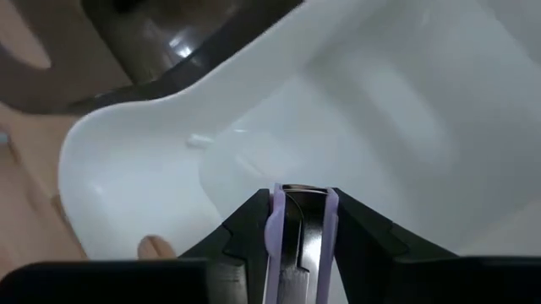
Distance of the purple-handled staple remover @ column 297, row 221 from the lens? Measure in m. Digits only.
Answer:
0.096
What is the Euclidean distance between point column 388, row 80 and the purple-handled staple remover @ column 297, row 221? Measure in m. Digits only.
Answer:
0.093
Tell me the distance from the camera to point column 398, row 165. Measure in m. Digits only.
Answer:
0.140
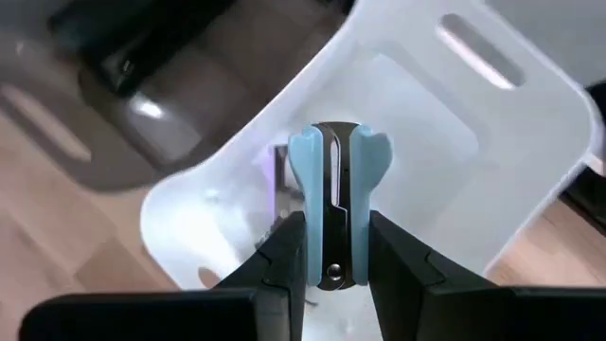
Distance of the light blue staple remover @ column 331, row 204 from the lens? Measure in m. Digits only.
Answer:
0.095
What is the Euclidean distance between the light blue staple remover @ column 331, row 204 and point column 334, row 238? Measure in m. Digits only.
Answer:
0.011
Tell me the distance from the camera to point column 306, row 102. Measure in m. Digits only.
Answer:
0.205
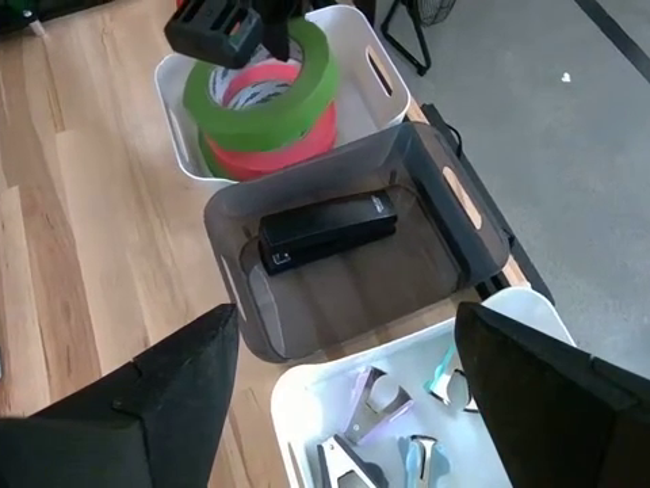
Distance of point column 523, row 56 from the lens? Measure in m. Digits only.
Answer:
1.645
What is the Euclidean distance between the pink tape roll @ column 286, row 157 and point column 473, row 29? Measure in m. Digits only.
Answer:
1.655
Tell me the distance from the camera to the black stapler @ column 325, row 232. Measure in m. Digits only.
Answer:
0.356
